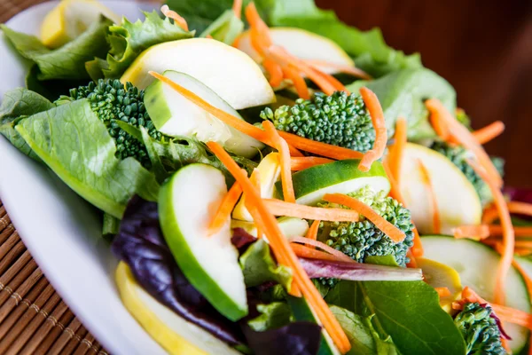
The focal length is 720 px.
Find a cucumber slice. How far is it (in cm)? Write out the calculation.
Position in the image: (196, 242)
Edge pixels: (180, 169), (230, 319)
Size in the image = sqrt((230 - 180)^2 + (319 - 169)^2) = 158 px
Physical size: about 4.4 cm
Depth = focal length * physical size / size in the image = 720 * 4.4 / 158 = 20.1 cm
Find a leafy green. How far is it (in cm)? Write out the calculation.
Position in the image: (86, 156)
Edge pixels: (31, 115), (155, 199)
Size in the image = sqrt((155 - 31)^2 + (199 - 115)^2) = 150 px
Physical size: about 4.4 cm
Depth = focal length * physical size / size in the image = 720 * 4.4 / 150 = 21.1 cm
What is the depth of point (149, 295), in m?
0.202
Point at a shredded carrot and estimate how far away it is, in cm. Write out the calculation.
Position in the image: (285, 252)
Edge pixels: (214, 142), (347, 350)
Size in the image = sqrt((347 - 214)^2 + (350 - 142)^2) = 247 px
Physical size: about 7.1 cm
Depth = focal length * physical size / size in the image = 720 * 7.1 / 247 = 20.7 cm
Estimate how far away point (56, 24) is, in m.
0.273
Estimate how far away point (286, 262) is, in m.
0.208
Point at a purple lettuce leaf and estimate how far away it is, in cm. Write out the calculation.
Position in the image: (165, 271)
Edge pixels: (124, 214), (229, 343)
Size in the image = sqrt((229 - 124)^2 + (343 - 214)^2) = 166 px
Physical size: about 4.7 cm
Depth = focal length * physical size / size in the image = 720 * 4.7 / 166 = 20.4 cm
